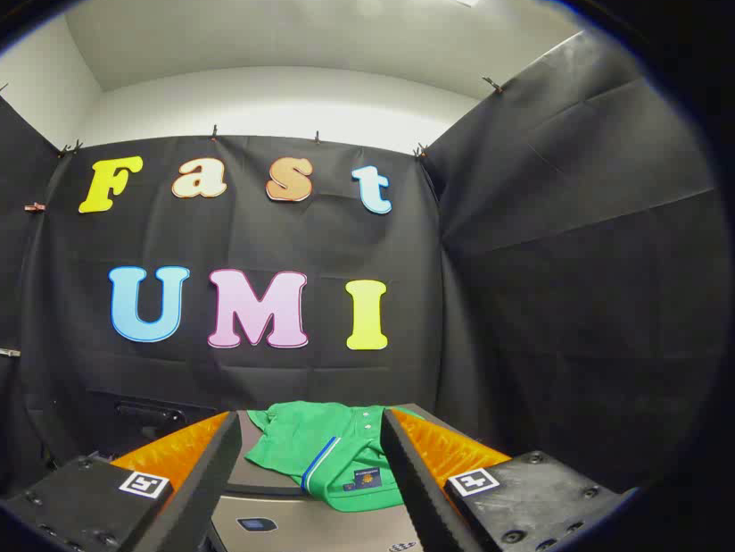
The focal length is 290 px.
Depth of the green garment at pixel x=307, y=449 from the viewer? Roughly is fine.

I'd say 33 centimeters.

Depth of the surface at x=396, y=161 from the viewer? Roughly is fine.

I'd say 141 centimeters.

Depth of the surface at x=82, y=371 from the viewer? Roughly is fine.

I'd say 60 centimeters.

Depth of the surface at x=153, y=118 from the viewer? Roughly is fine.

I'd say 113 centimeters.

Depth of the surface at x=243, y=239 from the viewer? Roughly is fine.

I'd say 102 centimeters.

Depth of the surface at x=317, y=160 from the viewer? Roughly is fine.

I'd say 127 centimeters.

